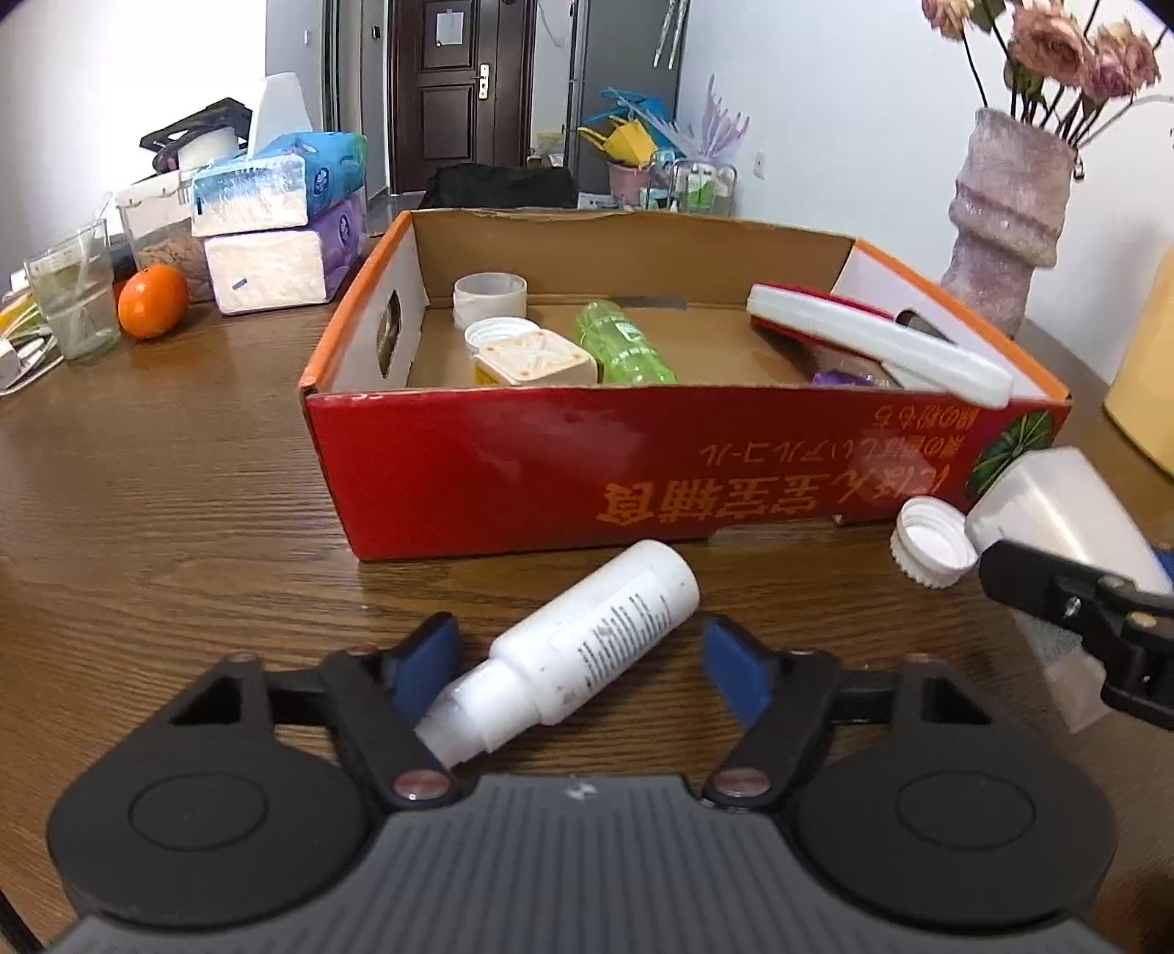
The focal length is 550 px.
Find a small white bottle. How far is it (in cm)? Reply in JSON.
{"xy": [548, 664], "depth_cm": 13.1}
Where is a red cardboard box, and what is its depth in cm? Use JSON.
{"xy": [434, 465], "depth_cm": 15.7}
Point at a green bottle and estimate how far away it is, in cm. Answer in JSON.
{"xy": [605, 332], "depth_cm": 26.1}
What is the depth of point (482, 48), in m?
3.245
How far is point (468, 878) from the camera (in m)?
0.043
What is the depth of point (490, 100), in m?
3.563
